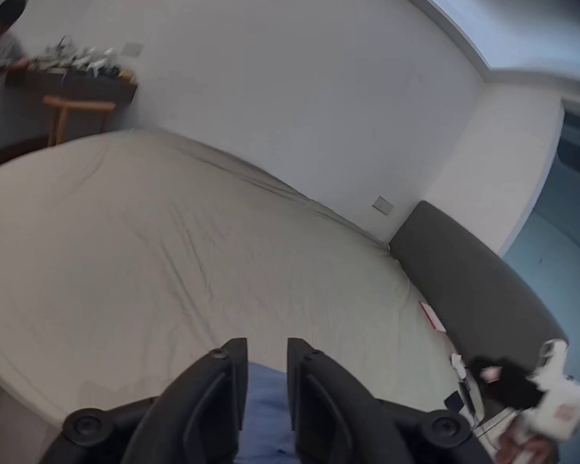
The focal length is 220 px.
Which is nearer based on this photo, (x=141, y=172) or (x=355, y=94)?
(x=141, y=172)

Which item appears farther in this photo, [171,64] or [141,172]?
[171,64]

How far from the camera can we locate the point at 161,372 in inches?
8.69

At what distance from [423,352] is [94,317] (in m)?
0.955

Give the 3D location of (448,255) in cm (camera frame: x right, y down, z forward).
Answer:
(100.8, 12.8, 116.6)

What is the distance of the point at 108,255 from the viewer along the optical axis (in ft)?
1.015

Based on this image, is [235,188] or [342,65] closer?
[235,188]

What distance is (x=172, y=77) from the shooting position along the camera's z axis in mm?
1076

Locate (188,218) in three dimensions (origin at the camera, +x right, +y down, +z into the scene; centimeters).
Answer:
(-27.6, -3.9, 55.9)

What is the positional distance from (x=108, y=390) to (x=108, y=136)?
1049 mm

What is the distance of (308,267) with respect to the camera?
2.307 feet

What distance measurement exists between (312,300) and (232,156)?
113.1 cm

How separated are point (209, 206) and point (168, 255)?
1.003 feet

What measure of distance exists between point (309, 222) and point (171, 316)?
0.874 metres

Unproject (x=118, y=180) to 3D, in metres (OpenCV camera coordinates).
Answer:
(-0.500, -0.164, 0.508)

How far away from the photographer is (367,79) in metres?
1.205

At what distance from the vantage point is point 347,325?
55.4cm

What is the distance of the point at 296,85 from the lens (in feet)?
3.962

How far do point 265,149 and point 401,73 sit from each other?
1.141m

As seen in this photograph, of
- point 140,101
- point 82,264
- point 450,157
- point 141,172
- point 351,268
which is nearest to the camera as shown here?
point 82,264

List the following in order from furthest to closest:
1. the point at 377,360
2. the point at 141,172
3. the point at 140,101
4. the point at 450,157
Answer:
1. the point at 450,157
2. the point at 140,101
3. the point at 141,172
4. the point at 377,360

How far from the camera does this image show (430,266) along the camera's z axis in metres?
1.261

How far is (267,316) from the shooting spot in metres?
0.428
